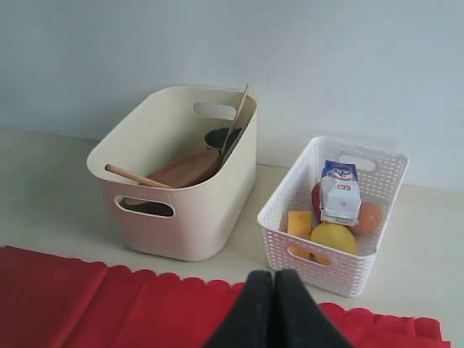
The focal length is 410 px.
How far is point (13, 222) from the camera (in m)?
0.652
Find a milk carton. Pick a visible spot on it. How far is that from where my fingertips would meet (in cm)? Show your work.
Where the fingertips would meet: pixel (272, 301), depth ≈ 12.0 cm
Milk carton: pixel (340, 191), depth ≈ 53.3 cm
Ahead = object depth - fingertip depth = 53.3 - 12.0 = 41.3 cm
Right of the fingertips ≈ 9.4 cm
Down from the fingertips ≈ -2.6 cm
Straight-line distance = √(ahead² + right² + down²) = √(41.3² + 9.4² + (-2.6)²) = 42.4 cm
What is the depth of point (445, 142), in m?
0.617
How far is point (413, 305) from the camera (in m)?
0.510
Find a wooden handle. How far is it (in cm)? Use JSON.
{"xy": [109, 167], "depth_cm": 41.2}
